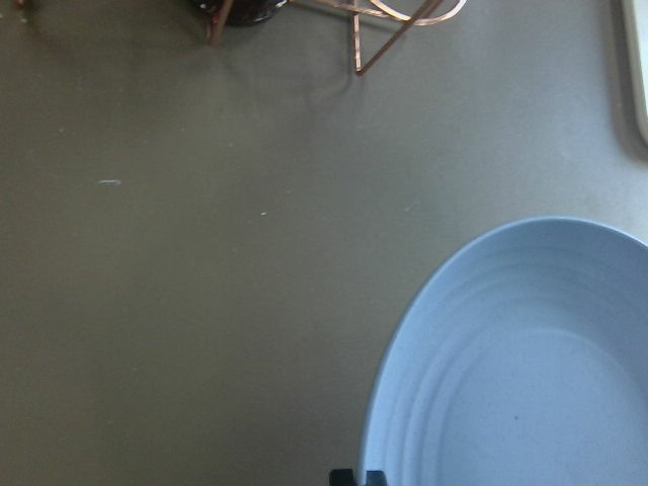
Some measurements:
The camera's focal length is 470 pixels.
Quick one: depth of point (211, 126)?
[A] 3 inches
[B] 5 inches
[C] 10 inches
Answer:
C
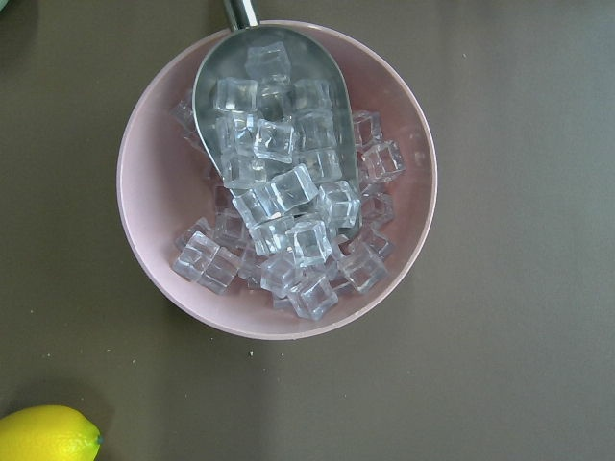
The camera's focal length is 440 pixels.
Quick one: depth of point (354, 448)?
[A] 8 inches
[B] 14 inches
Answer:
B
